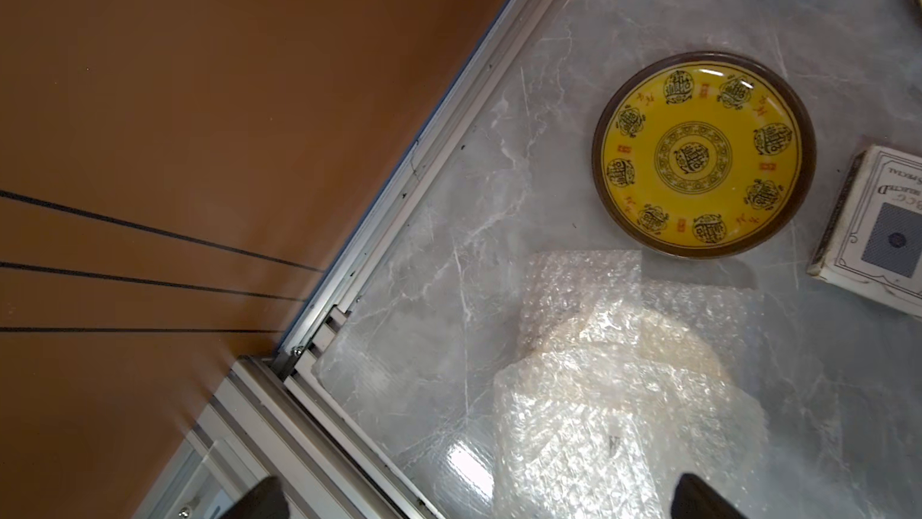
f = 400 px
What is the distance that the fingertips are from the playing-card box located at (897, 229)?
32.4cm
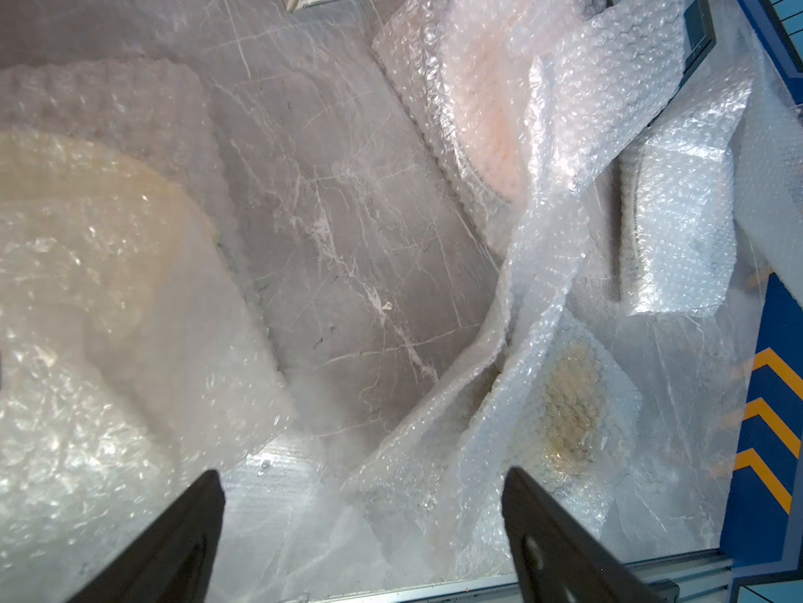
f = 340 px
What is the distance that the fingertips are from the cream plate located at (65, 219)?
13.2cm
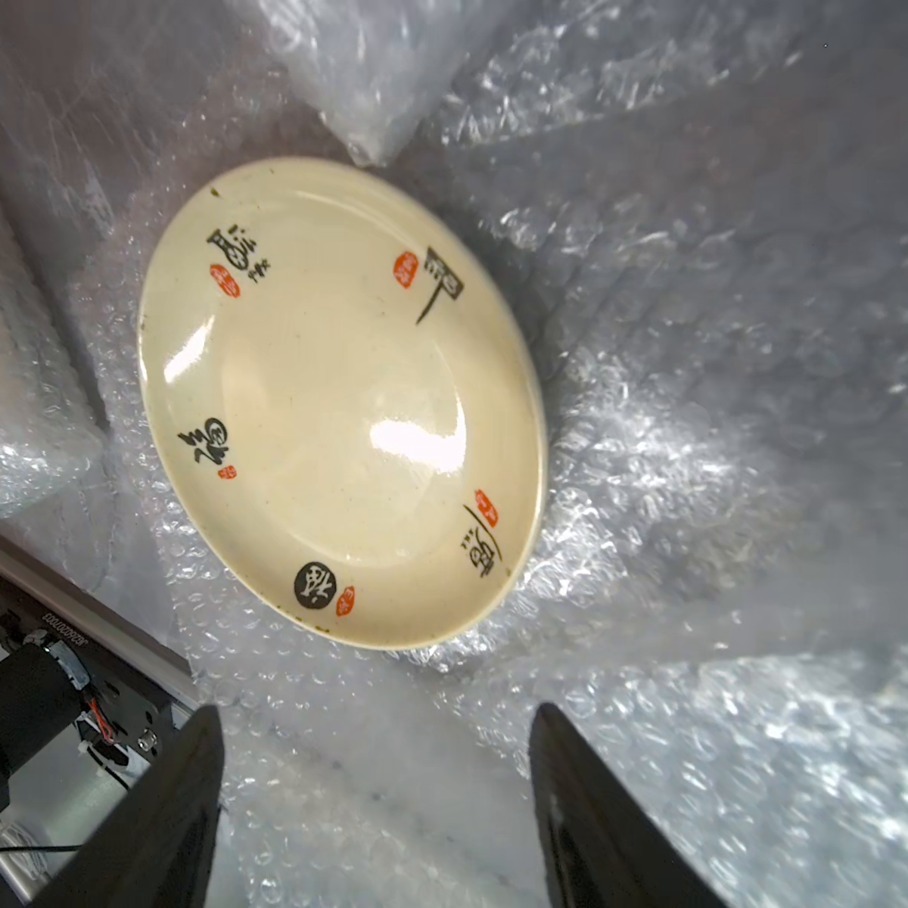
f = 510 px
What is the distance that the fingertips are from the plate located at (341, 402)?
10.5cm
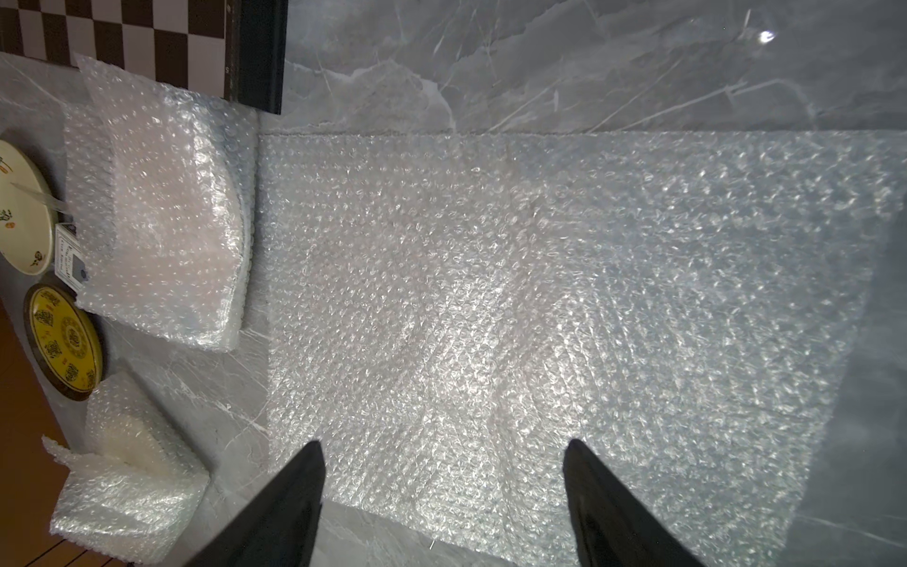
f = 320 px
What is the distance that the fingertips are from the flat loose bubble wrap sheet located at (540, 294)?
15.1cm
